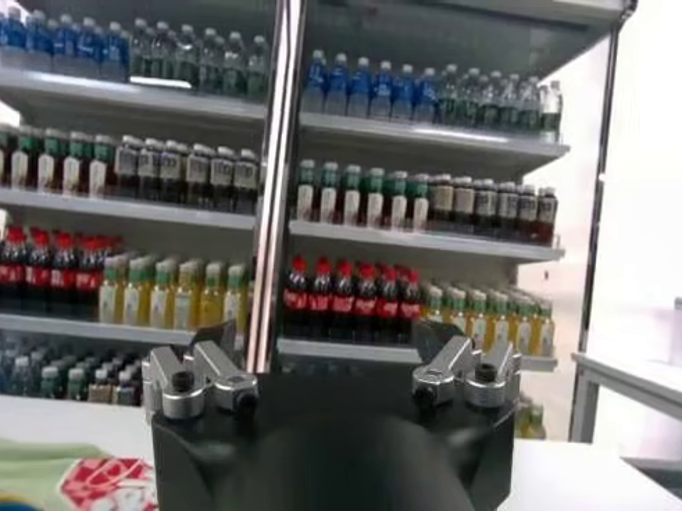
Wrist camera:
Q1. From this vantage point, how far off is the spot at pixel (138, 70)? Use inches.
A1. 53.2 inches

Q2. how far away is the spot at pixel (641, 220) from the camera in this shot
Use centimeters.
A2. 205.1 centimeters

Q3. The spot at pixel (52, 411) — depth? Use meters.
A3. 0.507 meters

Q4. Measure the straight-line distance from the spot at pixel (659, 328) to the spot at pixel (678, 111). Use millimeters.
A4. 984 millimeters

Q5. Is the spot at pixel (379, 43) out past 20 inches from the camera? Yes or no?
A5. Yes

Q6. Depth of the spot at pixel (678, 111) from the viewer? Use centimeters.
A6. 206.3 centimeters

